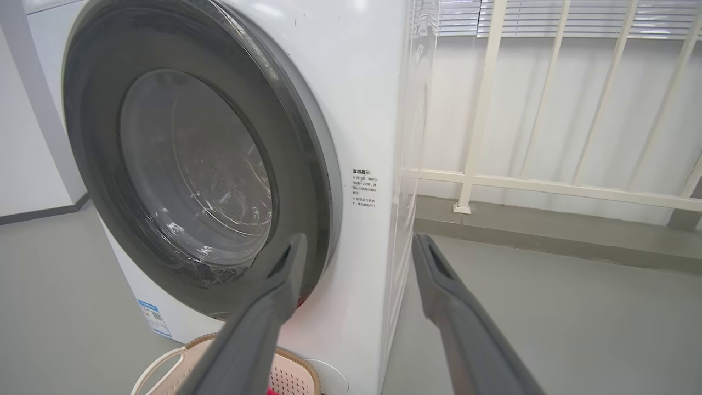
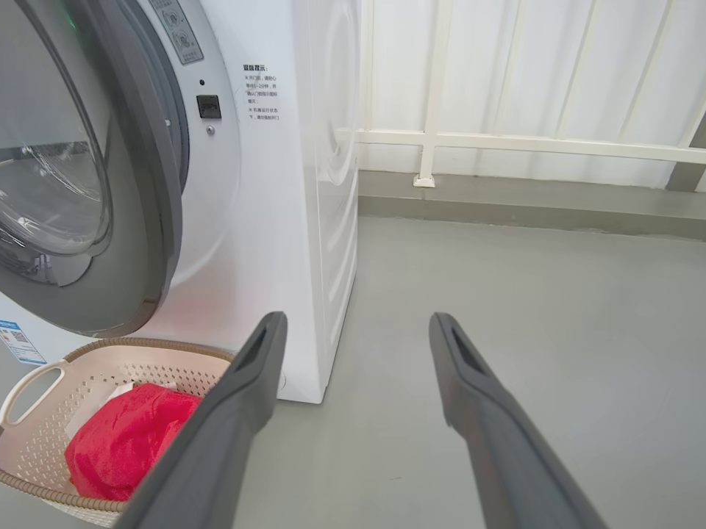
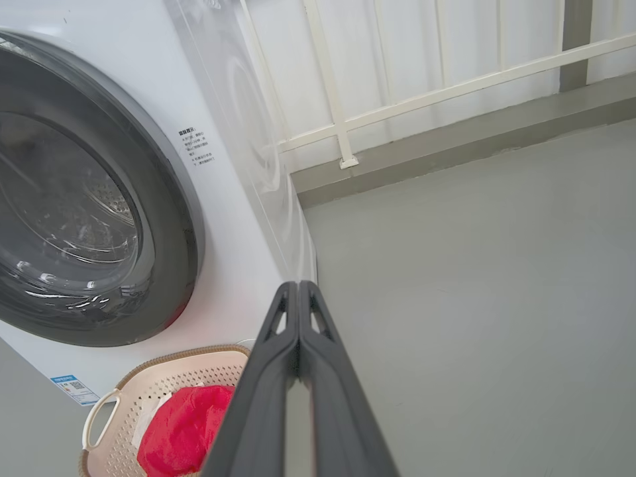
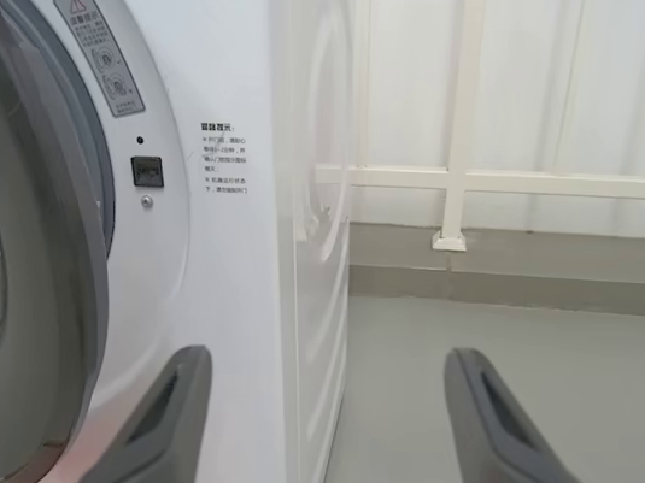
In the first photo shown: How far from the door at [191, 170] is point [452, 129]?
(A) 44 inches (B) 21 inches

(A)

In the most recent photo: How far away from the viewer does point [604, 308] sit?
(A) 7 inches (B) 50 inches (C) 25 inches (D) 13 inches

(B)

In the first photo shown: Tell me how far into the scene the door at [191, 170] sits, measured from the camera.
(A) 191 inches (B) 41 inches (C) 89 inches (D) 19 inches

(D)

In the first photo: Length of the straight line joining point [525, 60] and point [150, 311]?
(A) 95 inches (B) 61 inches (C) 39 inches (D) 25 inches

(B)

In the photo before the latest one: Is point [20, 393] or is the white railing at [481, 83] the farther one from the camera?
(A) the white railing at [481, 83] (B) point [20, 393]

(A)

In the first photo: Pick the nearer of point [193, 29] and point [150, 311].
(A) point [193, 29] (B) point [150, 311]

(A)

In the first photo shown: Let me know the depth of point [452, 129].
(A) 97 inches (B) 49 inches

(B)

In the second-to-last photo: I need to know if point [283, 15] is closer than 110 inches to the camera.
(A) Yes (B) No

(A)

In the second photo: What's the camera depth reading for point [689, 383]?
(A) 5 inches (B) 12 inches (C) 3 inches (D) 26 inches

(D)

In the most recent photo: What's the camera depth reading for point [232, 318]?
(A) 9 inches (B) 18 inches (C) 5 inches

(B)

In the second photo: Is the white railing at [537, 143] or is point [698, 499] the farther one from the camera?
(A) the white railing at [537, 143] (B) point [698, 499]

(A)

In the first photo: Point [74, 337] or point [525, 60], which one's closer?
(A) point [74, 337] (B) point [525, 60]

(A)

